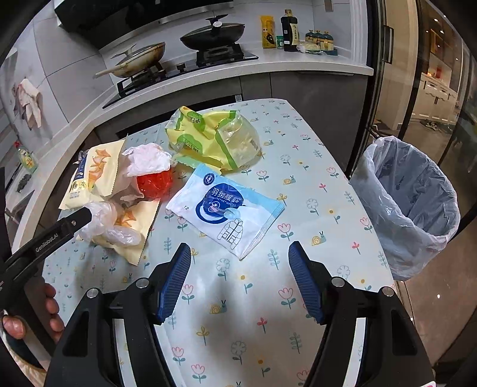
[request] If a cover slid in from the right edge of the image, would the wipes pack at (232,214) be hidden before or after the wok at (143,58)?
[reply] Before
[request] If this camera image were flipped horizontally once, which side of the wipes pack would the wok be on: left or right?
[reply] Right
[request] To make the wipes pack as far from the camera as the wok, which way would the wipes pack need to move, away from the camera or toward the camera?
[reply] Away from the camera
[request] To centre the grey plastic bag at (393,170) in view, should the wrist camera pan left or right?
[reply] Right
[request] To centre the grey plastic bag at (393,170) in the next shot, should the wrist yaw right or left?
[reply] Right
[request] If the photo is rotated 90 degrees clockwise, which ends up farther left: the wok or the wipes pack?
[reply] The wipes pack
